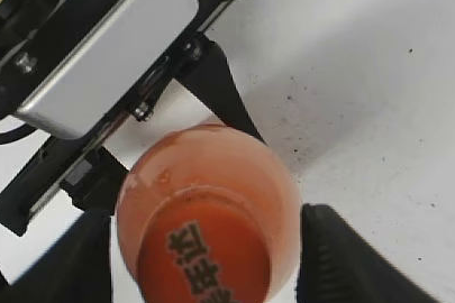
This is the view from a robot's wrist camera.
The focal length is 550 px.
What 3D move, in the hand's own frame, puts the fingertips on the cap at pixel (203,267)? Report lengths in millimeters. To land the fingertips on the cap at pixel (203,267), translate the gripper 1mm left, 0mm down and 5mm back.
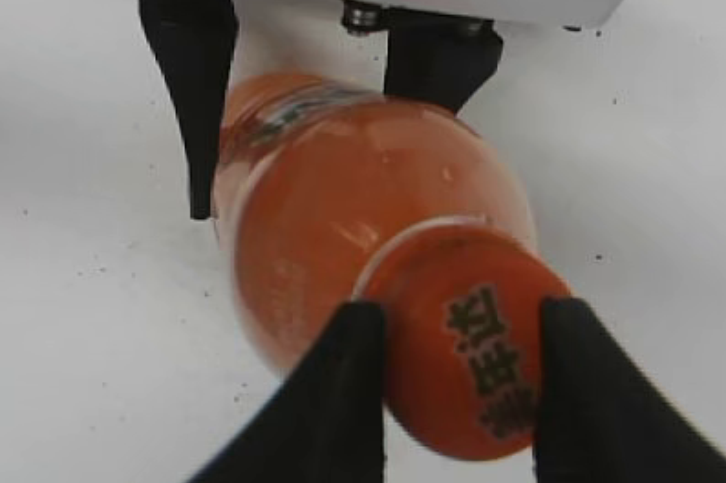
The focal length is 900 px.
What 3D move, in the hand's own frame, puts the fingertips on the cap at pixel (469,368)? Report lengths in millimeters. To land the fingertips on the cap at pixel (469,368), translate the gripper 1mm right, 4mm up and 3mm back.
